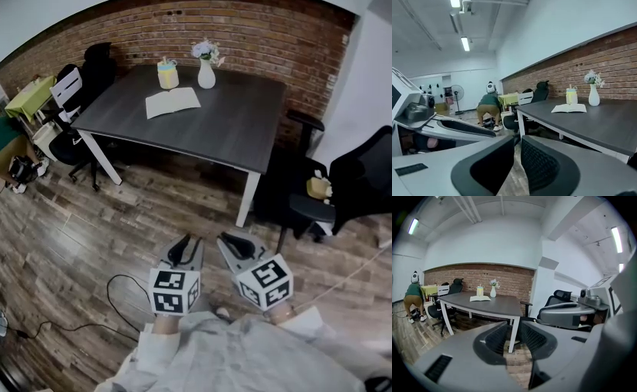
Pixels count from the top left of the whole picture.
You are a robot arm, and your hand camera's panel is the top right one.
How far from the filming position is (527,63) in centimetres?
214.2

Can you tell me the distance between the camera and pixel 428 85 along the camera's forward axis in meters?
4.197

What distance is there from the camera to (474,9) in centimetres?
172.3

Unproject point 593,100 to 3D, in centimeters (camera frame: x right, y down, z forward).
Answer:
(71.7, 4.3, 75.7)

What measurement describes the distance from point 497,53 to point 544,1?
378.9 cm

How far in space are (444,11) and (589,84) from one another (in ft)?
12.353

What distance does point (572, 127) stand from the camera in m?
0.518

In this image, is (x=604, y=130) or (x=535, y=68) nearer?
(x=604, y=130)

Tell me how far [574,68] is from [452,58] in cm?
522.7

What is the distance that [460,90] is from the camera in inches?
178.90

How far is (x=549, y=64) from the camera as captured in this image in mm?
1663

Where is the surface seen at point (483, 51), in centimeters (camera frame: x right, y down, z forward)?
(-163.8, -236.6, 465.8)

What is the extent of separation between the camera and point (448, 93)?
4574 millimetres

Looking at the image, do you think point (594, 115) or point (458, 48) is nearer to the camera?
point (594, 115)

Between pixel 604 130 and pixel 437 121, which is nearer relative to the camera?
pixel 437 121

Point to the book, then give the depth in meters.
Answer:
[568,108], 0.812 meters

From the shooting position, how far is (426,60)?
3866mm

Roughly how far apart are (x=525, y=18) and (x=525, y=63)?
1.047 m
